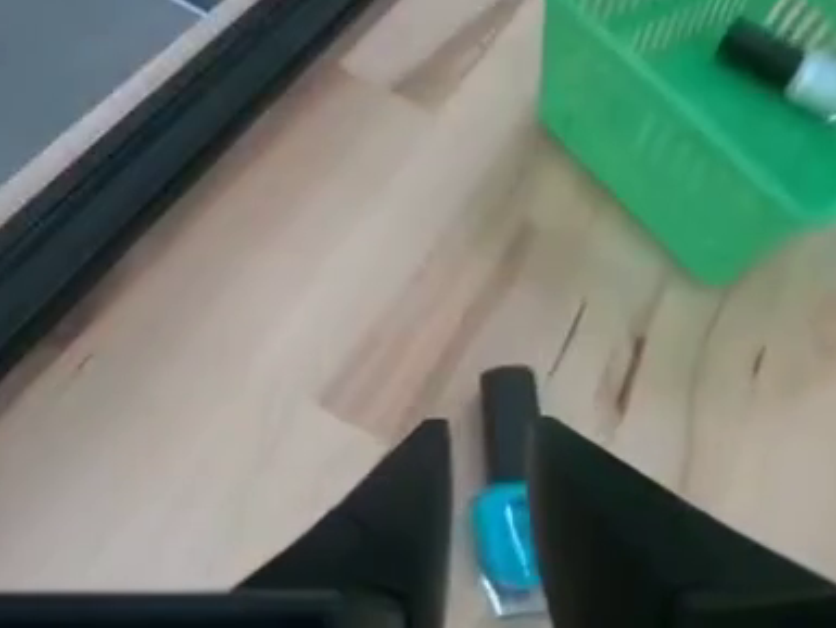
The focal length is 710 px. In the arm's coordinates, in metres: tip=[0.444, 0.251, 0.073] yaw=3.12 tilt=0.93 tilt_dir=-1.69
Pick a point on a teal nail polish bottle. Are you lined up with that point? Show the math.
Teal nail polish bottle: pixel (507, 535)
Where the gripper would land if lowered vertically: (433, 564)
Gap right in the picture ≈ 0.017 m
Gap up in the picture ≈ 0.004 m
Picture right, in the arm's axes = (cos(yaw), sin(yaw)) = (cos(3.12), sin(3.12)) = (-1.000, 0.022)
Picture up, in the arm's axes = (-sin(yaw), cos(yaw)) = (-0.022, -1.000)
Move = gap right × picture right + gap up × picture up = 0.017 × (-1.000, 0.022) + 0.004 × (-0.022, -1.000) = (-0.017, -0.004) m
Goal = tip + move = (0.444, 0.251) + (-0.017, -0.004) = (0.427, 0.247) m
Distance to move = √((-0.017)² + (-0.004)²) = 0.017 m
Lined up (within 0.02 m)? 0.017 < 0.02, so yes
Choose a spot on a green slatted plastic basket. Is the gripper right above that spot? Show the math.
Green slatted plastic basket: pixel (687, 161)
Where the gripper would land if lowered vertically: (433, 564)
Gap right in the picture ≈ 0.069 m
Gap up in the picture ≈ 0.102 m
Picture right, in the arm's axes = (cos(yaw), sin(yaw)) = (cos(3.12), sin(3.12)) = (-1.000, 0.022)
Picture up, in the arm's axes = (-sin(yaw), cos(yaw)) = (-0.022, -1.000)
Move = gap right × picture right + gap up × picture up = 0.069 × (-1.000, 0.022) + 0.102 × (-0.022, -1.000) = (-0.071, -0.100) m
Goal = tip + move = (0.444, 0.251) + (-0.071, -0.100) = (0.373, 0.151) m
Distance to move = √((-0.071)² + (-0.100)²) = 0.123 m
Lined up (within 0.02 m)? 0.123 ≥ 0.02, so no
